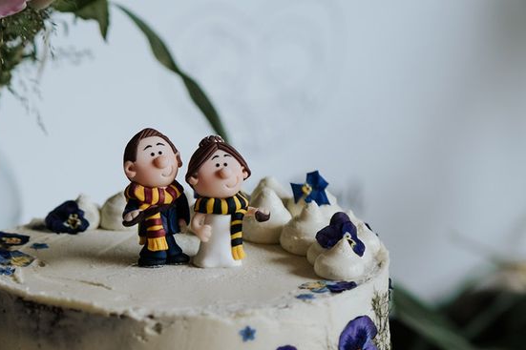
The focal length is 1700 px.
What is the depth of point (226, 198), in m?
0.69
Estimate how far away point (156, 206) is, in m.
0.70
